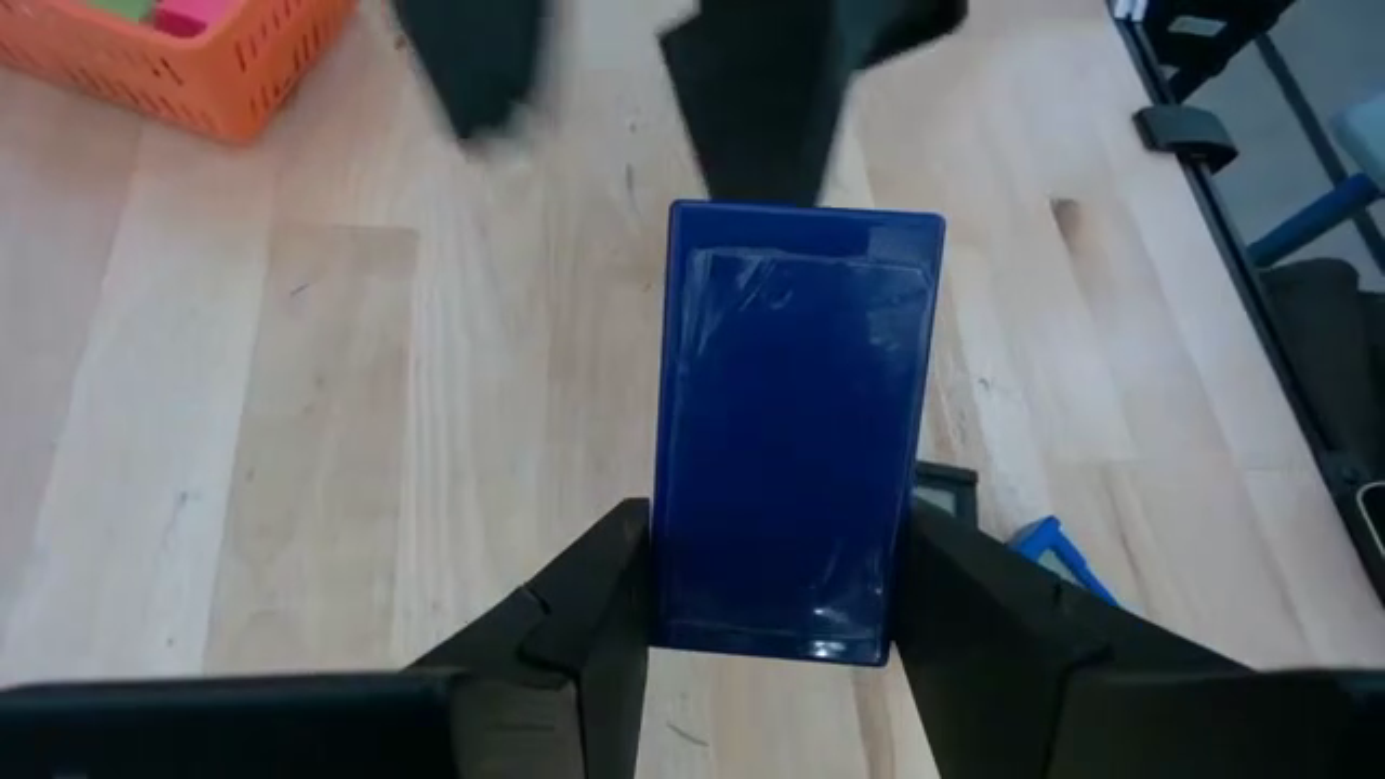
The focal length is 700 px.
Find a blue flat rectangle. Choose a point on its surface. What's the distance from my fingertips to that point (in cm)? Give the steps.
Where the fingertips would meet: pixel (763, 519), depth ≈ 11.0 cm
Blue flat rectangle: pixel (790, 433), depth ≈ 8.7 cm
Ahead = object depth - fingertip depth = 8.7 - 11.0 = -2.3 cm
Right of the fingertips ≈ 0.1 cm
Down from the fingertips ≈ -1.4 cm
Distance = √(ahead² + right² + down²) = √((-2.3)² + 0.1² + (-1.4)²) = 2.7 cm
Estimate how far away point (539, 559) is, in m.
0.22
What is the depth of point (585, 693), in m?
0.06
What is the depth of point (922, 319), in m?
0.09
